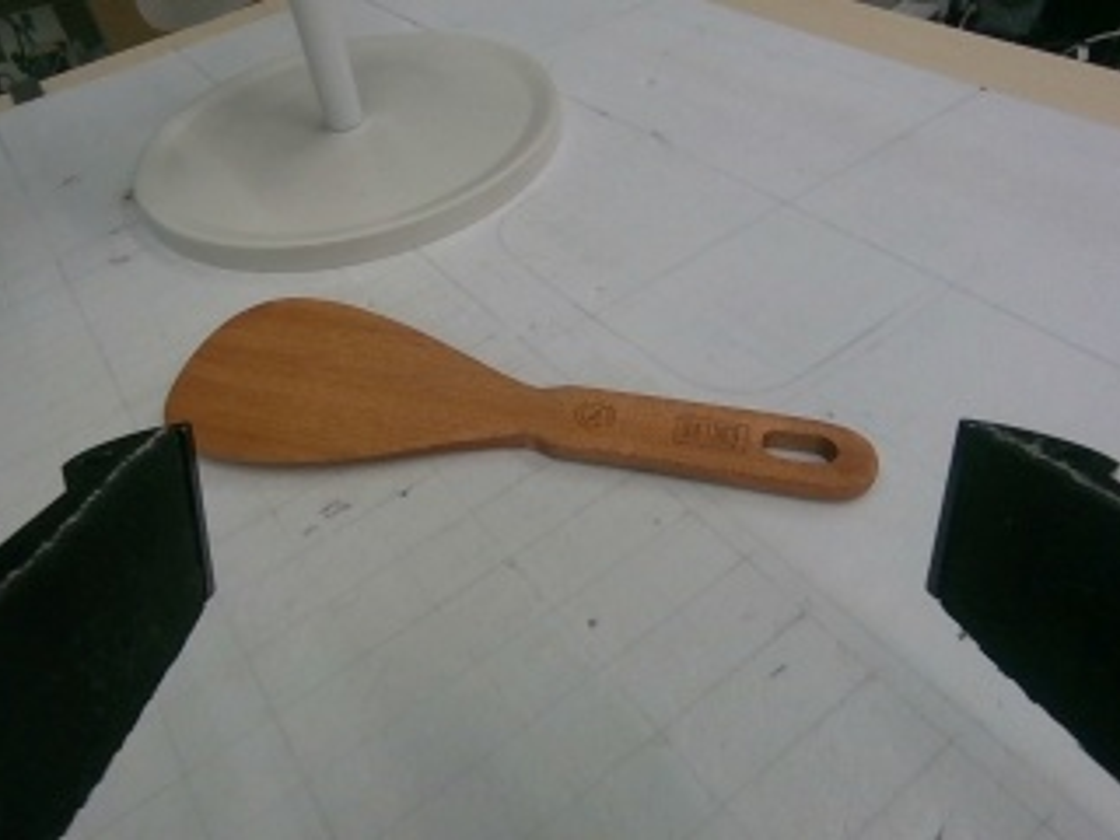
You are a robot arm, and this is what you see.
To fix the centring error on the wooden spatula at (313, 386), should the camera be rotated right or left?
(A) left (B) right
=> A
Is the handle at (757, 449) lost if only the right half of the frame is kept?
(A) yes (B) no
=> B
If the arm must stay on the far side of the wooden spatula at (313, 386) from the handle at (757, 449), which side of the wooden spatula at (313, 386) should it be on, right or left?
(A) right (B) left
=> B
